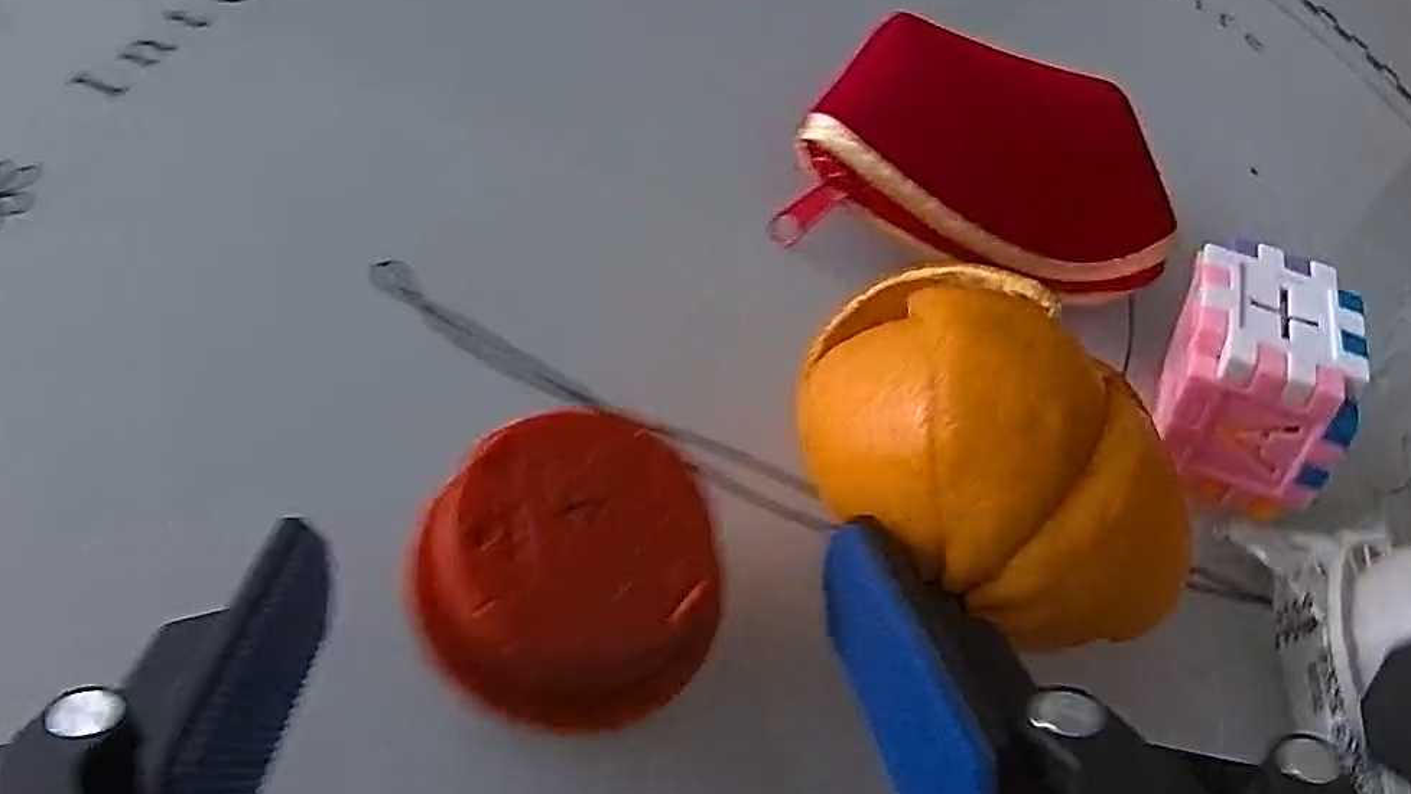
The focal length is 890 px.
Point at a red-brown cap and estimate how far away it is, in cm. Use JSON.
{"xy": [563, 591], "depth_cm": 10.5}
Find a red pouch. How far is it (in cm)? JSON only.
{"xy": [994, 165], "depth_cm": 16.7}
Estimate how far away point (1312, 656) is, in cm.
11.9
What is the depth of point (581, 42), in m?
0.214
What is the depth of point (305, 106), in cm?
19.1
